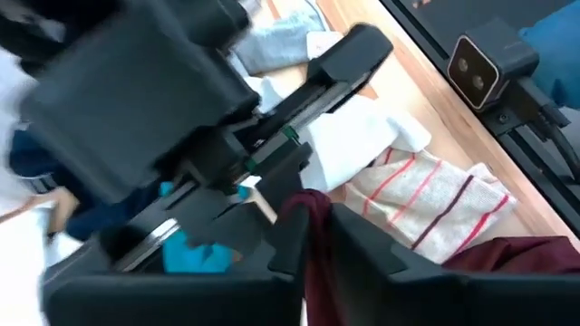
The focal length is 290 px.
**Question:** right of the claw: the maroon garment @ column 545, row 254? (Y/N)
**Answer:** Y

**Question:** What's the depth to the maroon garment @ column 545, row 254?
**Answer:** Approximately 17 centimetres.

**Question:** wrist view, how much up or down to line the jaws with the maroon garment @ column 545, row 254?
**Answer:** Moving 5 centimetres down aligns it.

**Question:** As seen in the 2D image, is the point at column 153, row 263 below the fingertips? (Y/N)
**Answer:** Y.

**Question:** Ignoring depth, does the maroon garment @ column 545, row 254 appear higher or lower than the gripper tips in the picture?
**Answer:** The maroon garment @ column 545, row 254 is lower in the picture.

